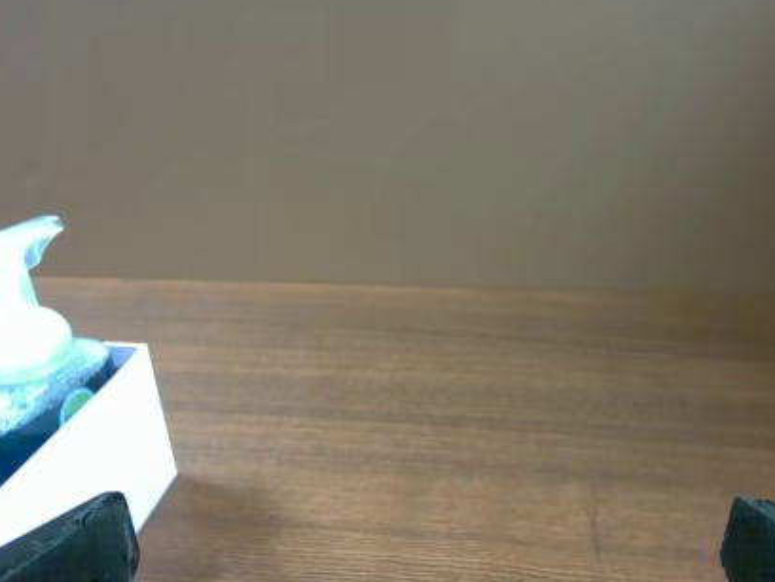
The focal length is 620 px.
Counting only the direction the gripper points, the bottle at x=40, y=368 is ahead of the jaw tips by 0.167 m.
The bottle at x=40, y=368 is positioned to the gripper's left.
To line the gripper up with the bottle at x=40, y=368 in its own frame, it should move 0.186 m left and 0.073 m down.
